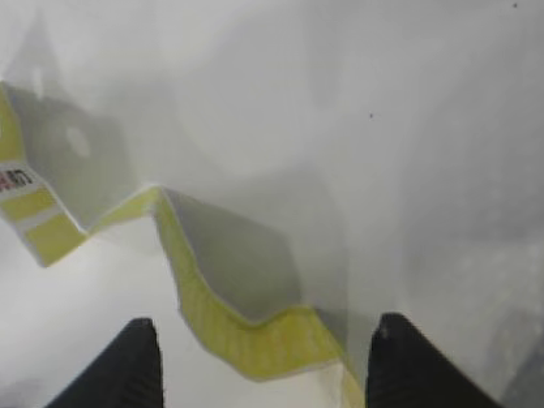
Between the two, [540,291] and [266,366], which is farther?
[540,291]

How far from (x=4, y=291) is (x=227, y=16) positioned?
0.09m

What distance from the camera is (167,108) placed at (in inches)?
6.48

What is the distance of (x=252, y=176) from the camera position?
169 millimetres

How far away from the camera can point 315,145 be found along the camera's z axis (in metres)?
0.17

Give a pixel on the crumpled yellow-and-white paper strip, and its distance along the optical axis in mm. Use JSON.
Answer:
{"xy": [256, 348], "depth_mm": 153}

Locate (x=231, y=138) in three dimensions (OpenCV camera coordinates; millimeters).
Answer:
(-11, -17, 167)

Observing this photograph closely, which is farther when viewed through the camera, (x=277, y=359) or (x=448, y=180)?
(x=448, y=180)

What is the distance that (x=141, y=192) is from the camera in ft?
0.55

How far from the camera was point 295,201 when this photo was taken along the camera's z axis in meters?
0.17

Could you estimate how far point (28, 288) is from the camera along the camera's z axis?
0.17 m

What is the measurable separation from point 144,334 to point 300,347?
5.5cm

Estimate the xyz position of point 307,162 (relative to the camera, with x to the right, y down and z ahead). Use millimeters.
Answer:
(9, -11, 169)

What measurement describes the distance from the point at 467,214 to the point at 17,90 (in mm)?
122

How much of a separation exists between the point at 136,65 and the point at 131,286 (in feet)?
0.19

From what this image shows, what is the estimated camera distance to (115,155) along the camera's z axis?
165mm

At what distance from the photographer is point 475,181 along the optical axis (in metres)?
0.17

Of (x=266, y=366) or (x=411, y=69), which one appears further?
(x=411, y=69)
